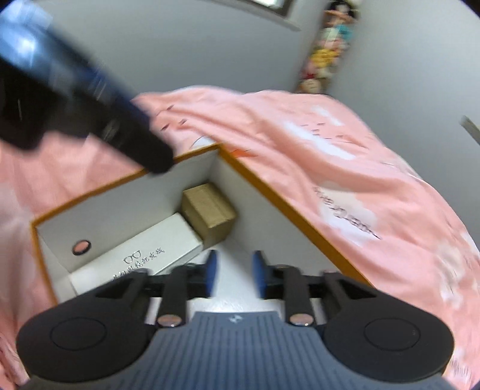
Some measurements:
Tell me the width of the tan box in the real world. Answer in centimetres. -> ~5.8cm
